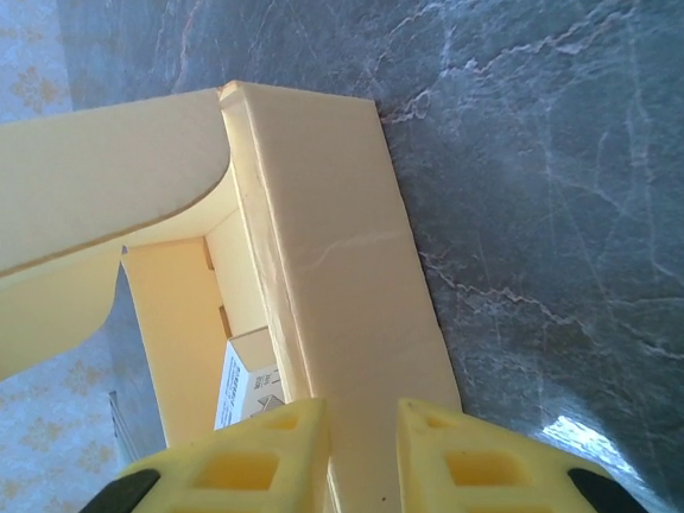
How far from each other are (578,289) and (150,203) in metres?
0.086

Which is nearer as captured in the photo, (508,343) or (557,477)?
(557,477)

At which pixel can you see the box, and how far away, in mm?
[334, 260], 105 mm

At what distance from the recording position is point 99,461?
779 mm

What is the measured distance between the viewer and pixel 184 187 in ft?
0.322

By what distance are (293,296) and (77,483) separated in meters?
0.858

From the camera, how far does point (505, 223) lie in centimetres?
9.7

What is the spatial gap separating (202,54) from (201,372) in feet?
0.495

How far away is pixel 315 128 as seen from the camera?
10.9 centimetres

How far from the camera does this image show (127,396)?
60.6 centimetres

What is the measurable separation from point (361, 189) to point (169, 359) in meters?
0.155

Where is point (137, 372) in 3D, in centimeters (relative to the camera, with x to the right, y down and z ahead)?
(-22.4, 12.6, 51.9)

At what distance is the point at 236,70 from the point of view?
19.0 centimetres

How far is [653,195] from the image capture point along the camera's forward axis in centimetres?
7.2

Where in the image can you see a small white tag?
(245, 385)

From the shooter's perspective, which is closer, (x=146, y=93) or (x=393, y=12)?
(x=393, y=12)

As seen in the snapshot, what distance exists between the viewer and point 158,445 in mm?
486

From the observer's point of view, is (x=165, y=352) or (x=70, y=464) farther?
(x=70, y=464)

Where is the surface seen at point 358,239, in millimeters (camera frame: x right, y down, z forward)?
(4, -4, 109)
